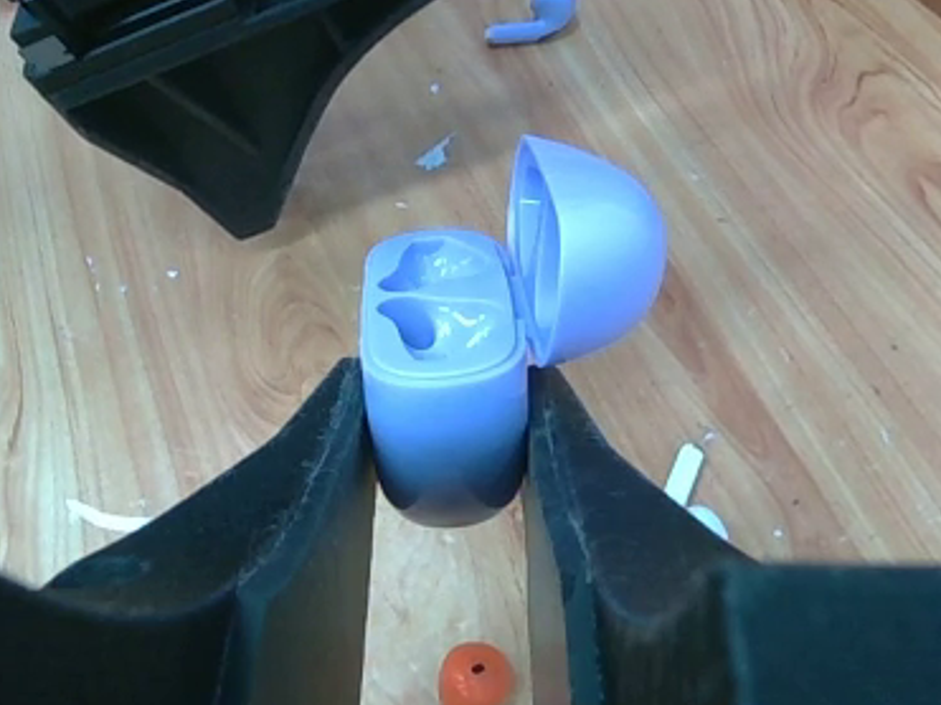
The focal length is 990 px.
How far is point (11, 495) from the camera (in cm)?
25.3
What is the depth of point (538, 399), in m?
0.126
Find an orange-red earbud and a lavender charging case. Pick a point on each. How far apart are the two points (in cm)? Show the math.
Orange-red earbud: pixel (480, 678), depth ≈ 21.7 cm
Lavender charging case: pixel (462, 305), depth ≈ 12.7 cm
Gap across the image ≈ 8.6 cm
Depth gap = 21.7 − 12.7 = 9.0 cm
Straight-line distance = √(gap across the image² + depth gap²) = √(8.6² + 9.0²) = 12.4 cm
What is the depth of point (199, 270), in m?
0.289
